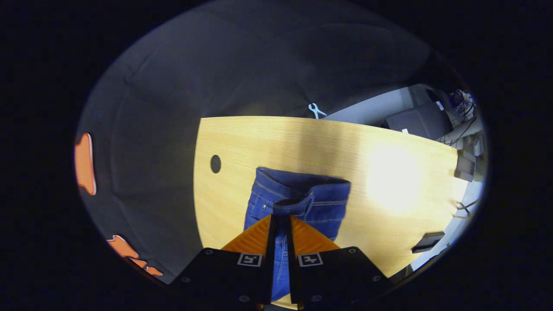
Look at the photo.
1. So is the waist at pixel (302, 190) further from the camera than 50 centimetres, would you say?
No.
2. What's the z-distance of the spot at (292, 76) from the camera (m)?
0.511 metres.
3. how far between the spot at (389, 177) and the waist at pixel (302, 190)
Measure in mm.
154 millimetres.
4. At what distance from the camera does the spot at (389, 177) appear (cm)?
16.6 centimetres.
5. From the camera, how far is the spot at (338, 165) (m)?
0.214 metres.
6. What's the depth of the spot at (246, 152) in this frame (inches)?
12.6 inches.
